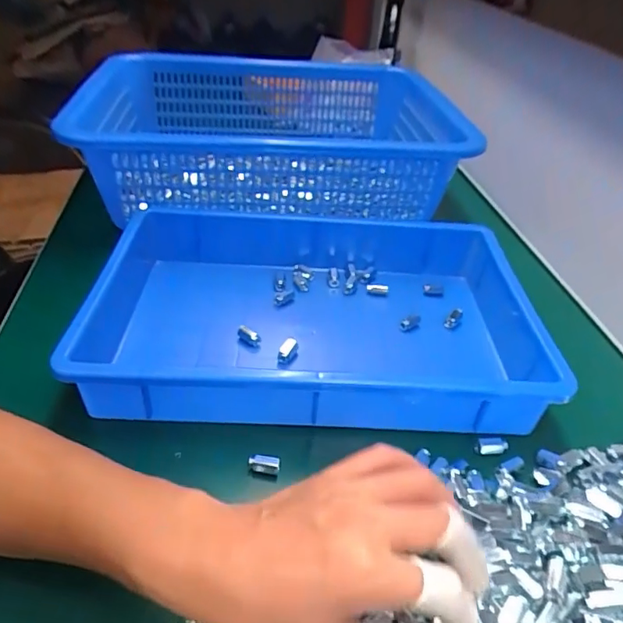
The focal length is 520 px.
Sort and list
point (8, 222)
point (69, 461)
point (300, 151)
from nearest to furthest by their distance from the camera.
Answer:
point (69, 461), point (300, 151), point (8, 222)

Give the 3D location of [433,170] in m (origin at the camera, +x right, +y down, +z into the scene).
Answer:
(0.130, -0.150, 0.555)

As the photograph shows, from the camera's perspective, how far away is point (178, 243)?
551 millimetres

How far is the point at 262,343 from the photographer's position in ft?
1.515

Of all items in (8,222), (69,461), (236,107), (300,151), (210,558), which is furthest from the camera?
(8,222)

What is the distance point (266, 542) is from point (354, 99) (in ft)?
2.332

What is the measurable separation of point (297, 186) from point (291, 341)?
0.225 metres

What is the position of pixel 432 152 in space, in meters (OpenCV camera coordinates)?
(0.122, -0.160, 0.527)

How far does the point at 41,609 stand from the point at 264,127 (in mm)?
679

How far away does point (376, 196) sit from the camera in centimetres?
60.8

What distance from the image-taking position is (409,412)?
381 millimetres

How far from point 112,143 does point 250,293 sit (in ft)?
0.650

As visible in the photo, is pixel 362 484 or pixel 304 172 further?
pixel 304 172

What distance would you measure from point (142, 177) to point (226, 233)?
108mm

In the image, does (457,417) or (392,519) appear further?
(457,417)

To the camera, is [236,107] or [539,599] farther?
[236,107]

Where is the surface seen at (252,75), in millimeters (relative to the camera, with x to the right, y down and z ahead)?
(-91, -365, 807)

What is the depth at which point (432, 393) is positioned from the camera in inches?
14.26

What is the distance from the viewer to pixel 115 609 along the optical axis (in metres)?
0.291

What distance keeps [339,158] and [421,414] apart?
28.7cm

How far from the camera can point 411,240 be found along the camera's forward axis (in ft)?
1.801

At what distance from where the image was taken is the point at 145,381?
351mm

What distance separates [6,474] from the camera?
0.885 feet
